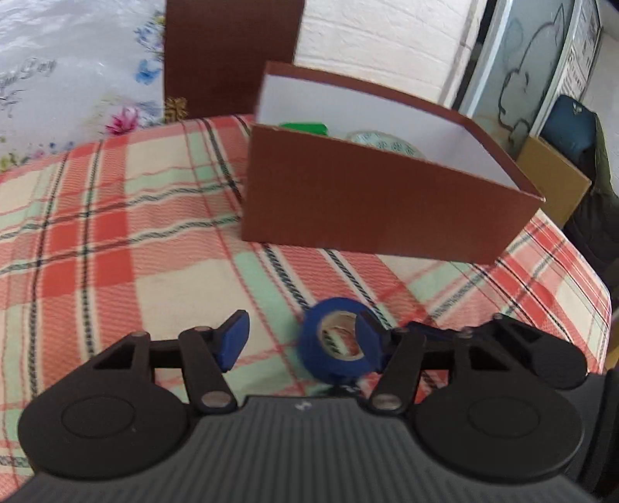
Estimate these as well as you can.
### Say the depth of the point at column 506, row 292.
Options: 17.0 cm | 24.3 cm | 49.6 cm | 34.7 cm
24.3 cm

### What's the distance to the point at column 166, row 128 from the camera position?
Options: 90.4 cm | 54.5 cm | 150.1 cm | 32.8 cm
32.8 cm

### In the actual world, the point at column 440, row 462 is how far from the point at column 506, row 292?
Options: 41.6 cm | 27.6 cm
27.6 cm

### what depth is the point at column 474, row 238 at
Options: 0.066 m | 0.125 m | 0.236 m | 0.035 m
0.236 m

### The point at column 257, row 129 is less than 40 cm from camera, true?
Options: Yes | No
Yes

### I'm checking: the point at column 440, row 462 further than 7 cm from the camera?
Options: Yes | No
No

